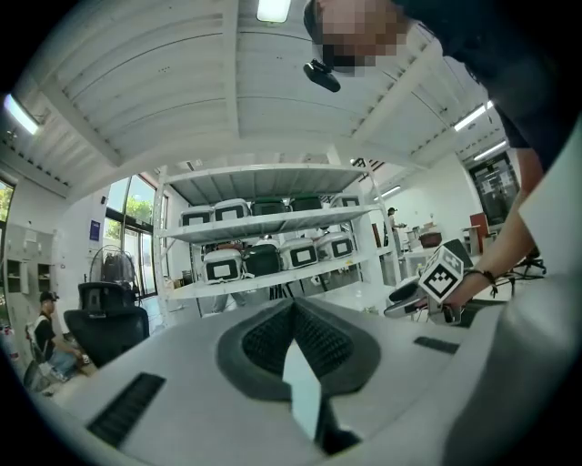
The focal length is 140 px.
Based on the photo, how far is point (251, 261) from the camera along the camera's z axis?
1.021m

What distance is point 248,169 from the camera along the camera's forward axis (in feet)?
3.120

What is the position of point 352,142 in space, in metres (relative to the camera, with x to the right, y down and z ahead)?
(1.058, -1.566, 2.035)

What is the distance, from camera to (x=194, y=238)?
1.018 metres

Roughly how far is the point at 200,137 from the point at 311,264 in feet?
6.789

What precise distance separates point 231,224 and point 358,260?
98.4cm

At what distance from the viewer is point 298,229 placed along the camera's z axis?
156.3 centimetres

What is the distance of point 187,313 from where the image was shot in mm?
2267

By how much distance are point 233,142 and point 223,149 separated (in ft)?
0.528

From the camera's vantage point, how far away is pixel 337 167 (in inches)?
45.50

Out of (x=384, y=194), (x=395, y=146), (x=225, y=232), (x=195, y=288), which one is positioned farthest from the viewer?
(x=384, y=194)

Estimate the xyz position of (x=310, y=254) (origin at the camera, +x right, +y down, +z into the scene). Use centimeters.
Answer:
(16.0, 19.3, 115.3)

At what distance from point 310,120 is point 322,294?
7.524 ft

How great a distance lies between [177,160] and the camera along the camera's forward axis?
4.643 ft

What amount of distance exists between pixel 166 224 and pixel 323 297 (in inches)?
262.41

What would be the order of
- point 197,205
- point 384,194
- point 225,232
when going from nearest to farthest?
1. point 225,232
2. point 197,205
3. point 384,194

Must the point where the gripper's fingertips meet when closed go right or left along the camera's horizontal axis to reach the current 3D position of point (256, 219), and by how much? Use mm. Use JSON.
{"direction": "left", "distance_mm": 239}

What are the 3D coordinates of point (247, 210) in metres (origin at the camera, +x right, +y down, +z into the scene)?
(-0.358, -0.173, 1.079)

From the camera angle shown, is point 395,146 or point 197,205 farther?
point 395,146

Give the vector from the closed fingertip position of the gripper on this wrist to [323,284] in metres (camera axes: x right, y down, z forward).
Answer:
(0.411, 0.649, 1.627)

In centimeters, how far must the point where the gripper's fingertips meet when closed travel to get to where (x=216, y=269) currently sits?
101.9

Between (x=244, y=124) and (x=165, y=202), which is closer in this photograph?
(x=244, y=124)

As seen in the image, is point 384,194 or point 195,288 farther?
point 384,194

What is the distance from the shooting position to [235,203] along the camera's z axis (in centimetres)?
104.7

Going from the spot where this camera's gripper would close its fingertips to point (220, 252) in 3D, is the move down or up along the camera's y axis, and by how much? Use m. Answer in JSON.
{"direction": "down", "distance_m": 0.105}

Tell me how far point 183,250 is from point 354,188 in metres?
6.927

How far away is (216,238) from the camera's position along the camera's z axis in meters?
1.253
